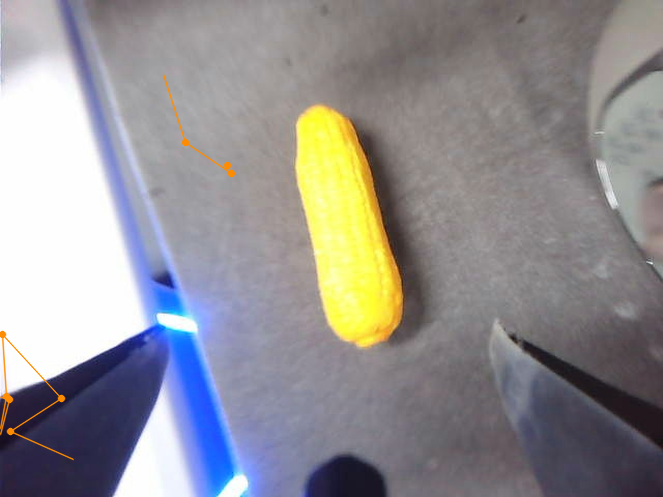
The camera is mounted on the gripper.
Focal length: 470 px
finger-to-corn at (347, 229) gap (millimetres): 102
